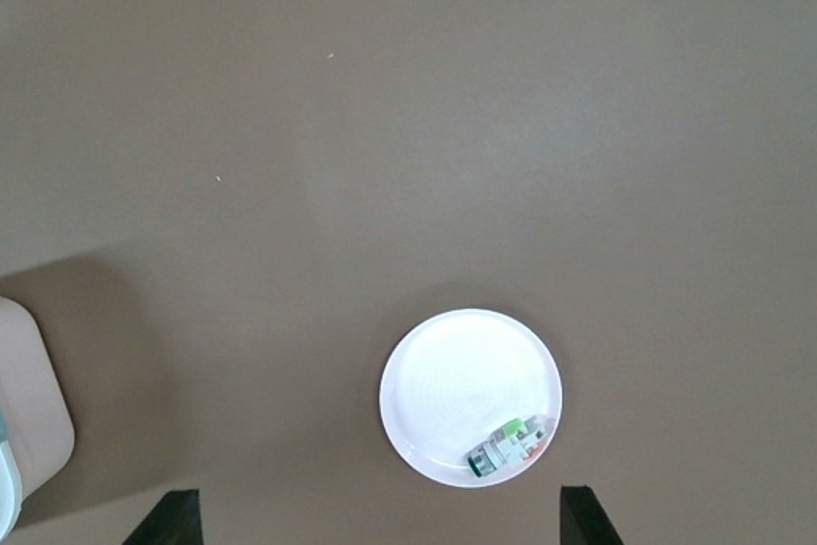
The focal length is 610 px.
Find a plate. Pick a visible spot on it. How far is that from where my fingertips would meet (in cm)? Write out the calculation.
Where the fingertips would meet: pixel (380, 500), depth ≈ 16.4 cm
Plate: pixel (471, 370), depth ≈ 62.9 cm
Forward = object depth − fingertip depth = 62.9 − 16.4 = 46.5 cm
Right of the fingertips ≈ 6.3 cm
Down from the fingertips ≈ 3.6 cm
Distance = √(forward² + right² + down²) = √(46.5² + 6.3² + 3.6²) = 47.1 cm
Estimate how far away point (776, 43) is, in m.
0.60
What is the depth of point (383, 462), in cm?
64.2
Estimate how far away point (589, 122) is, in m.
0.61
